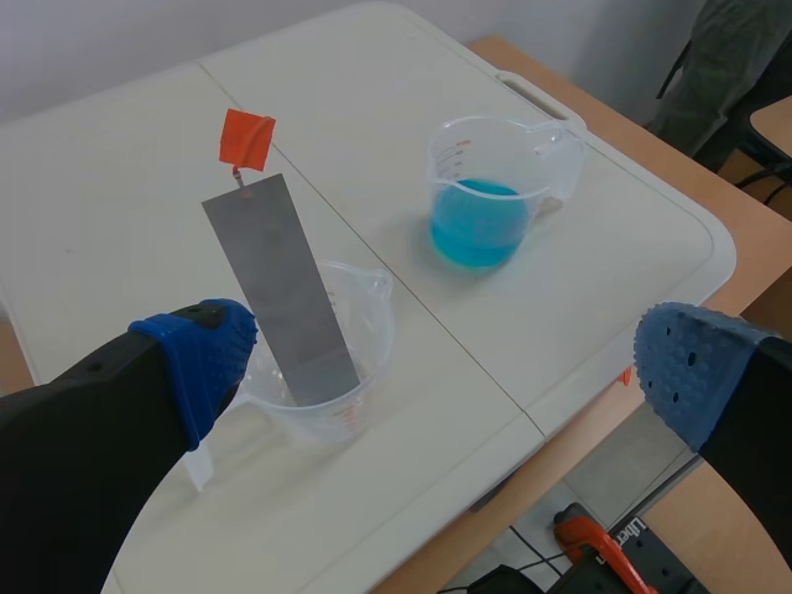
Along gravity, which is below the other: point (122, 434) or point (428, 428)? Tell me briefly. Point (428, 428) is lower.
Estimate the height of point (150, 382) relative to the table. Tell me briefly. It's 23.3 centimetres up.
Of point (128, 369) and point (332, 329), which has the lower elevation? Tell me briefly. It's point (332, 329).
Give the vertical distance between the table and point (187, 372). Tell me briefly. Its height is 22.5 centimetres.
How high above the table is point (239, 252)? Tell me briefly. Its height is 10.2 centimetres.
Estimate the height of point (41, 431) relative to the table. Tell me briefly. Its height is 24.8 centimetres.
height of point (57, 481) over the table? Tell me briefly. It's 24.1 centimetres up.
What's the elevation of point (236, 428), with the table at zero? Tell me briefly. Its height is 0.0 centimetres.
